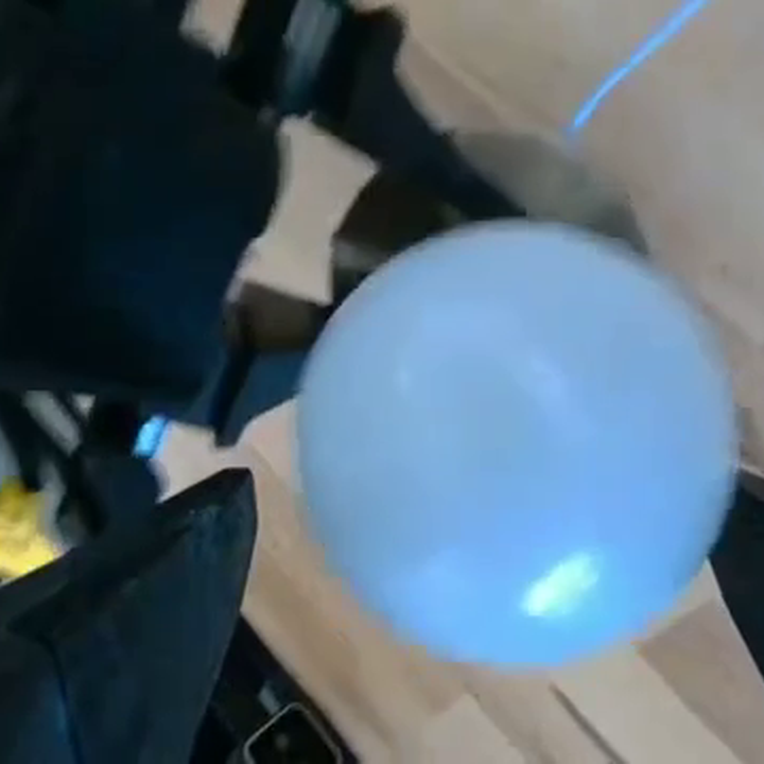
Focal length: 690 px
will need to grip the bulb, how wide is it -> Roughly 6.0 centimetres
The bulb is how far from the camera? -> Roughly 8.6 centimetres
